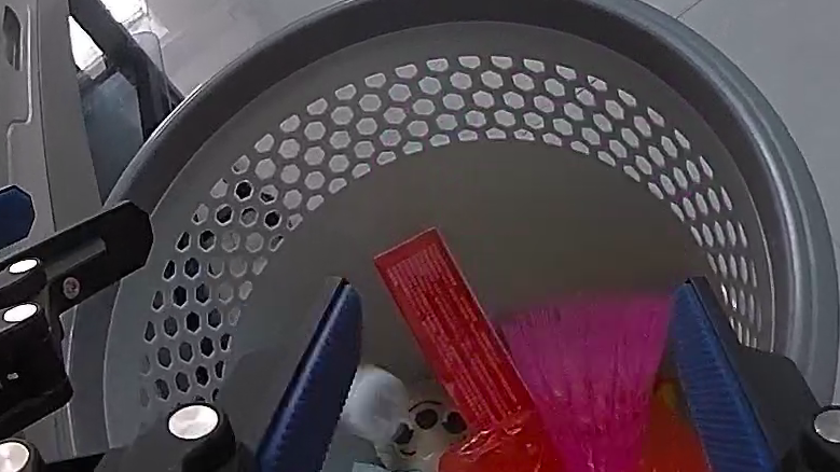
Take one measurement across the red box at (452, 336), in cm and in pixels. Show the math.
True size ≈ 3.7 cm
Edge pixels: (422, 353), (487, 318)
Size in pixels = √((487 - 422)² + (353 - 318)²) = 74 px
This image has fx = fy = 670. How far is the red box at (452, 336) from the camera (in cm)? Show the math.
Depth = focal length × true size / size in pixels = 670 × 3.7 / 74 = 33.5 cm
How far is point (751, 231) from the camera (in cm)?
19.6
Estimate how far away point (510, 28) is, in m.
0.264
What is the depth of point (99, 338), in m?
0.213
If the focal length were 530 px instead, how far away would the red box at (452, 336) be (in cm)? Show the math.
Depth = focal length × true size / size in pixels = 530 × 3.7 / 74 = 26.5 cm
